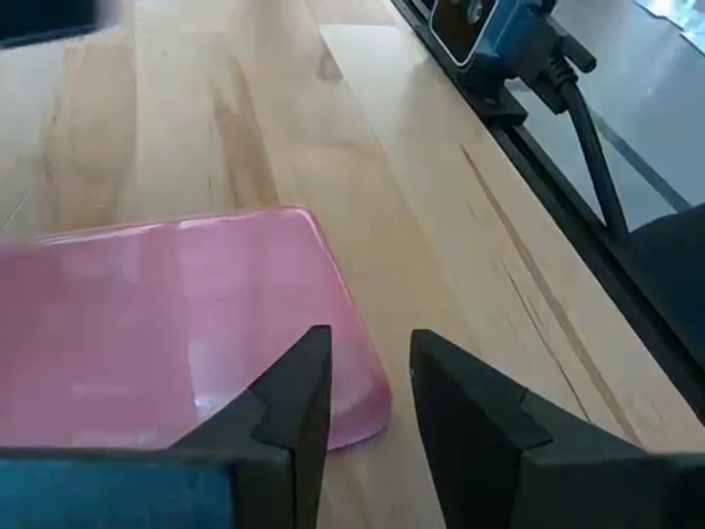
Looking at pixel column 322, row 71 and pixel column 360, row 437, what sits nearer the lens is pixel column 360, row 437.
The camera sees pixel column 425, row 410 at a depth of 9 cm.
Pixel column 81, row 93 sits 17 cm from the camera.
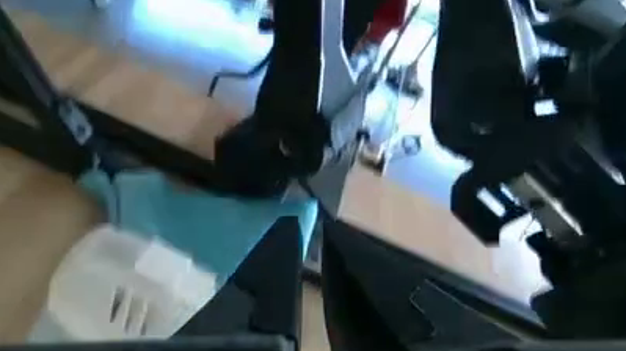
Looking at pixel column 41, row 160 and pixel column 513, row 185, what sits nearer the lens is pixel column 513, row 185.
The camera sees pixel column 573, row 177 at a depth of 20 cm.
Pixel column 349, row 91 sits 37 cm from the camera.
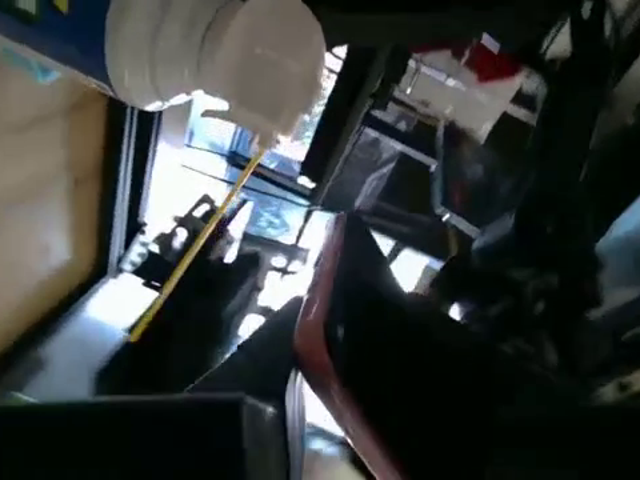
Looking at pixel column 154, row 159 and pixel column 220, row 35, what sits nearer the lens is pixel column 220, row 35.
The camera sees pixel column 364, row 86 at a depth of 72 cm.
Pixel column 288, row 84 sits 18 cm from the camera.
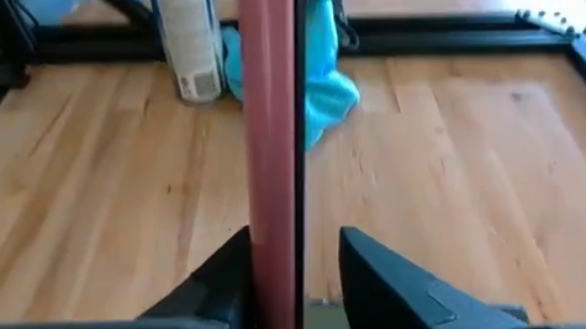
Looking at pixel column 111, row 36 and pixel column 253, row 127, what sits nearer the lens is pixel column 253, row 127.
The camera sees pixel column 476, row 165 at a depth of 42 cm.
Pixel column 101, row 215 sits 37 cm from the camera.
